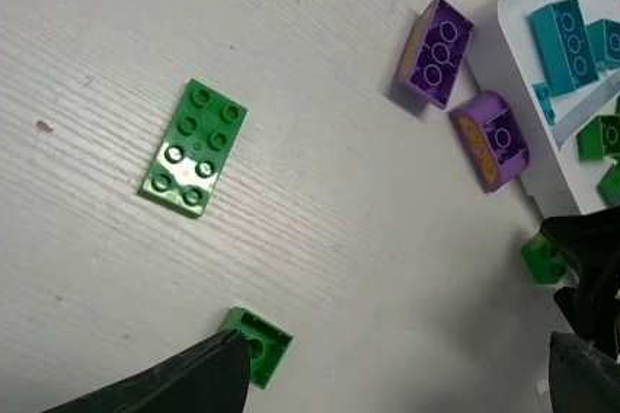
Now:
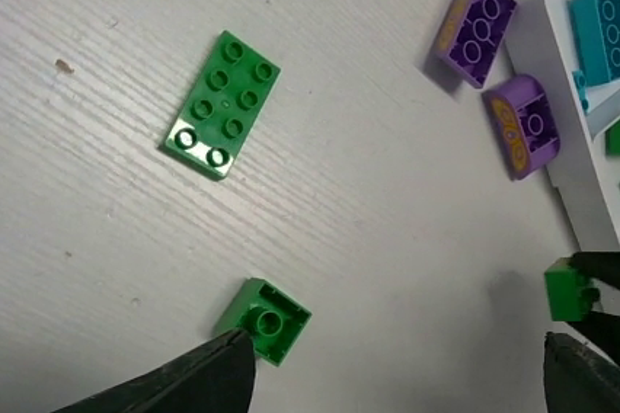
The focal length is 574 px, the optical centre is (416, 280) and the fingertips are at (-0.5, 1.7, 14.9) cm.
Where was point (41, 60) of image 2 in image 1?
[23, 122]
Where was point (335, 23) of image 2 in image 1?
[298, 61]
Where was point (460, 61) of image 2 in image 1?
[422, 85]
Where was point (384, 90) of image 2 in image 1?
[351, 119]
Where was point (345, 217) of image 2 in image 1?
[323, 242]
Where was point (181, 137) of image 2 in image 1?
[157, 181]
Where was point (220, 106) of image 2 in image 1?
[192, 149]
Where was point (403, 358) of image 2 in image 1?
[390, 373]
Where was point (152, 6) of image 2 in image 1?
[122, 63]
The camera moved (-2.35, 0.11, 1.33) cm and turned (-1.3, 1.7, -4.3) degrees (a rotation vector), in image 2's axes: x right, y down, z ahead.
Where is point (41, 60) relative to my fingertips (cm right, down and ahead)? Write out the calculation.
Same point in image 1: (23, 122)
Lens distortion: small
Corrected for the turn = (23, 122) rotated by (1.3, -1.7, 4.3) degrees = (8, 74)
Disparity in x = 8 - 41 = -33 px
Pixels from centre = 8 - 416 = -408 px
Depth = (focal length * move right - pixels from centre * move ahead) / disparity = (574 * (-2.35) - (-408) * 1.33) / (-33) = (-1348.9 - (-542.64)) / (-33) = -806.26 / (-33) = 24.4 cm
Right of the camera ≈ -16.2 cm
Down from the camera ≈ -9.6 cm
Offset = (right, down, depth) - fingertips = (-16.2, -9.6, 24.4) - (-0.5, 1.7, 14.9) = (-15.7, -11.3, 9.5) cm
Between the fingers? no
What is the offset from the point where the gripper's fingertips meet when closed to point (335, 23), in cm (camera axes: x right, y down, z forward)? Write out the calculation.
Same point in image 1: (298, 61)
Lens distortion: small
Corrected for the turn = (298, 61) rotated by (1.3, -1.7, 4.3) degrees = (297, 36)
Disparity in x = 297 - 335 = -38 px
Pixels from centre = 297 - 416 = -119 px
Depth = (focal length * move right - pixels from centre * move ahead) / disparity = (574 * (-2.35) - (-119) * 1.33) / (-38) = (-1348.9 - (-158.27)) / (-38) = -1190.63 / (-38) = 31.3 cm
Right of the camera = (x - centre x) * depth / focal length = (335 - 416) * 31.3 / 574 = -4.4 cm
Down from the camera = (y - centre y) * depth / focal length = (23 - 280) * 31.3 / 574 = -14.0 cm
Offset = (right, down, depth) - fingertips = (-4.4, -14.0, 31.3) - (-0.5, 1.7, 14.9) = (-3.9, -15.7, 16.4) cm
Between the fingers? no
